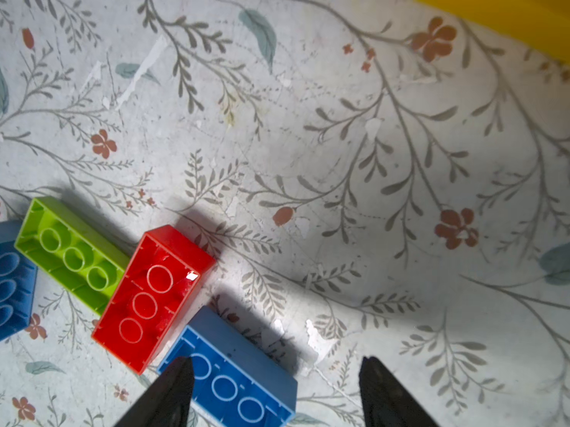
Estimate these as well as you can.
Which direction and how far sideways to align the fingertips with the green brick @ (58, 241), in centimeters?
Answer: 11.8 centimeters left.
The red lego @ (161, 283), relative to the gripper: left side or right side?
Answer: The red lego @ (161, 283)? left.
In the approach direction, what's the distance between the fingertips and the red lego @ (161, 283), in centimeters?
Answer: Something like 3.5 centimeters.
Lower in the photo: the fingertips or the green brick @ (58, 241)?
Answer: The fingertips are lower in the photo.
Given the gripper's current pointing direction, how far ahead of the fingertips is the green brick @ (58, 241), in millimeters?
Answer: 55 millimeters ahead.
